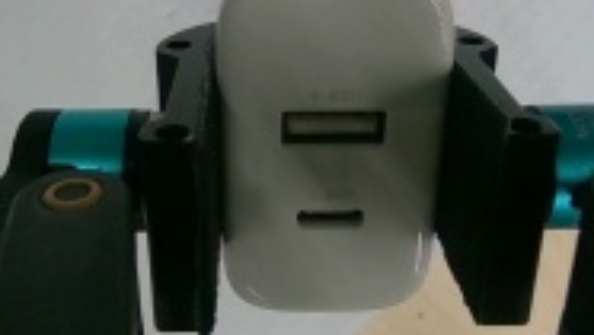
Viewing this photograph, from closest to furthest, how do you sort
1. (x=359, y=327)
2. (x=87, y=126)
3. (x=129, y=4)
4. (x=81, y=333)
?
(x=81, y=333) → (x=87, y=126) → (x=129, y=4) → (x=359, y=327)

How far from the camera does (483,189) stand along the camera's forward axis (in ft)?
0.29

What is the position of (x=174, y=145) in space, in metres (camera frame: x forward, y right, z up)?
(0.079, -0.014, 0.003)

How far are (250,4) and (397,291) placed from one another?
0.05 metres

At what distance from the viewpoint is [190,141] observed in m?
0.08

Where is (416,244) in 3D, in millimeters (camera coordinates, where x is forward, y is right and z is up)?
(109, 18, -11)

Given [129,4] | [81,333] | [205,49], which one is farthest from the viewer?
[129,4]

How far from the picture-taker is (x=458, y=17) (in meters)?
0.33

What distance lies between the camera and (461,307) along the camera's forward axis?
1.258 ft

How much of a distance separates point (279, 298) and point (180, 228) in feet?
0.11

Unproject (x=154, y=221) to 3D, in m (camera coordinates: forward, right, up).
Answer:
(0.084, -0.017, -0.006)

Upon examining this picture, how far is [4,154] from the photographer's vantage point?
28.3 centimetres

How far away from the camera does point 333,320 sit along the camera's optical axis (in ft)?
1.13

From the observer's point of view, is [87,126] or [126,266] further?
[87,126]

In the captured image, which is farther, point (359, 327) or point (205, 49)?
point (359, 327)

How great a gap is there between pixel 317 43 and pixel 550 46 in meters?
0.28

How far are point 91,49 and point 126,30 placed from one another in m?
0.02

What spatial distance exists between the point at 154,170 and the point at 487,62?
0.07 metres

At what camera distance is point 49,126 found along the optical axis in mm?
90

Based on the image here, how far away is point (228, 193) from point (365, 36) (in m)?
0.03

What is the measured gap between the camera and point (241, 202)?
0.10m

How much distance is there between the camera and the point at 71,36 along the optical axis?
0.28 m

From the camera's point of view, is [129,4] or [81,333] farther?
[129,4]
